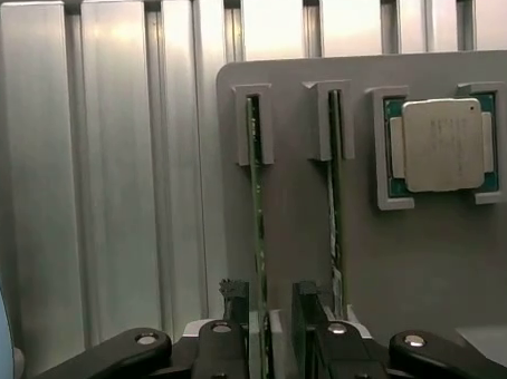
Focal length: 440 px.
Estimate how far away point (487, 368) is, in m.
0.088
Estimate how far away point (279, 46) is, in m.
0.224
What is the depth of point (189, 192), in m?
0.226
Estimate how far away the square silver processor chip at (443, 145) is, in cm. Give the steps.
True span ≈ 4.3 cm
Opposite edges: (441, 99), (445, 190)
Span in pixels = sqrt((445 - 441)^2 + (190 - 99)^2) = 91 px
Depth = focal length * true span / span in pixels = 440 * 4.3 / 91 = 20.8 cm
